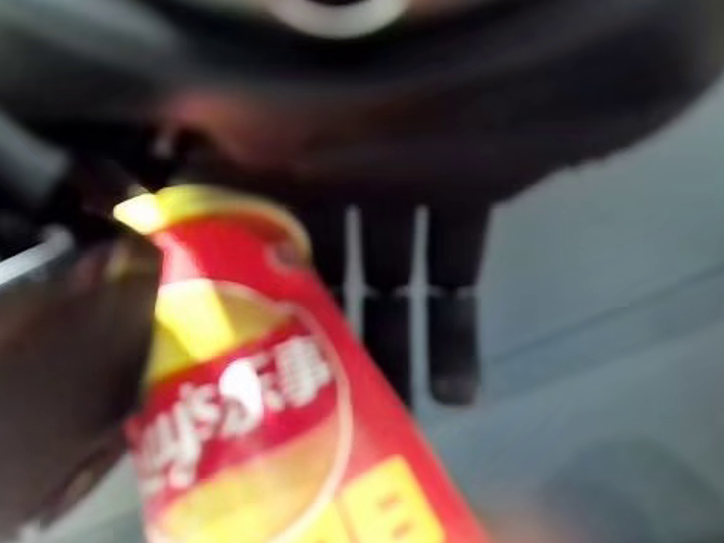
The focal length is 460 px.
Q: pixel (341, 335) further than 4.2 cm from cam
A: Yes
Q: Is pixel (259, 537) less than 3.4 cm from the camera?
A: No
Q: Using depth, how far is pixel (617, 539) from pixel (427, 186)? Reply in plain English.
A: The Euclidean distance from pixel (617, 539) to pixel (427, 186) measures 43.8 cm.
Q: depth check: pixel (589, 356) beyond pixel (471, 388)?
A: Yes
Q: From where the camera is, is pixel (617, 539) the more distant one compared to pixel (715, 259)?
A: Yes
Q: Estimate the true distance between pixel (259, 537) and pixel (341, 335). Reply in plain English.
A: A string stretched from pixel (259, 537) to pixel (341, 335) would measure 3.8 cm.
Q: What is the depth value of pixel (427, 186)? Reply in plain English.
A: Pixel (427, 186) lies at roughly 7.8 cm from the camera.
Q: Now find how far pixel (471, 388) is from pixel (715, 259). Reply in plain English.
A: The actual distance between pixel (715, 259) and pixel (471, 388) is close to 29.3 cm.
